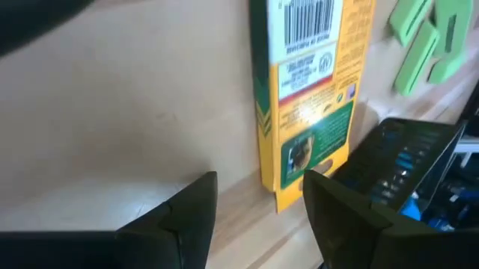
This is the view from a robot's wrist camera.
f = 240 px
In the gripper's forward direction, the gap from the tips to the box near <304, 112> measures 2.2 centimeters.
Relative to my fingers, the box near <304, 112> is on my right.
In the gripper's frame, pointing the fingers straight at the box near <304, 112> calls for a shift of 2.1 centimeters right and 2.5 centimeters up.
